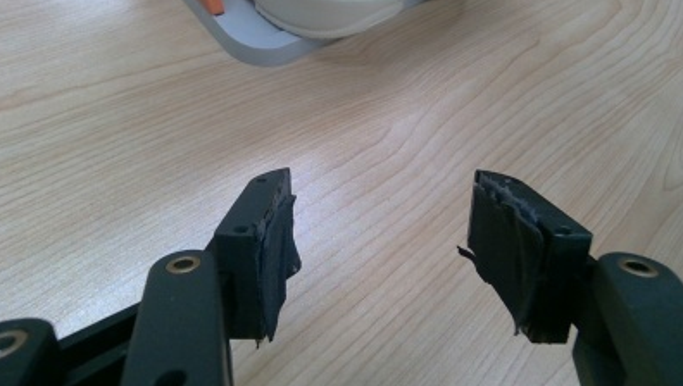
how much farther the surface at (345, 45) is than the surface at (528, 359): 5.1 cm
how much farther the surface at (678, 250) is than the surface at (256, 142): 4.3 cm
the surface at (444, 205) or the surface at (209, 192) farther away: the surface at (444, 205)
the surface at (416, 278) z distance from camera: 16.6 cm
